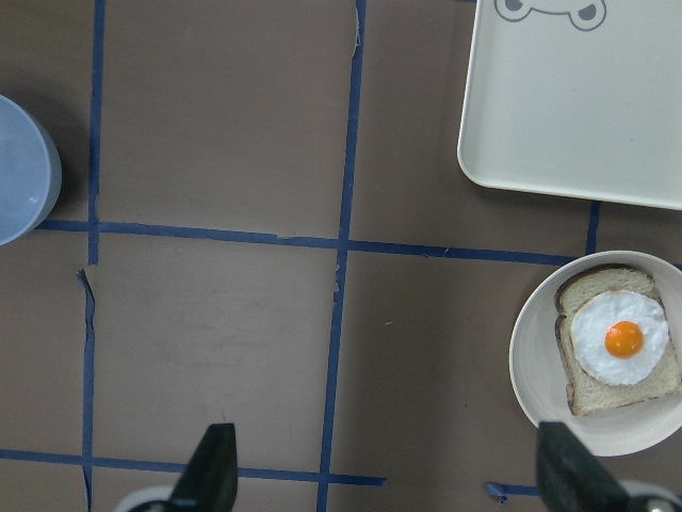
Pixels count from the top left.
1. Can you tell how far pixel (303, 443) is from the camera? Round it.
49 cm
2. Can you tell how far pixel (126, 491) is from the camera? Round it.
50 cm
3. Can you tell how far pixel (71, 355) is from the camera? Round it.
48 cm
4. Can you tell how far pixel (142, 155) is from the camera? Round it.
47 cm
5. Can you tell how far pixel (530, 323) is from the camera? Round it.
48 cm
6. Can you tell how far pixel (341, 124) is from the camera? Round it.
46 cm
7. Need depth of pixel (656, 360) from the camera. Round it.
46 cm
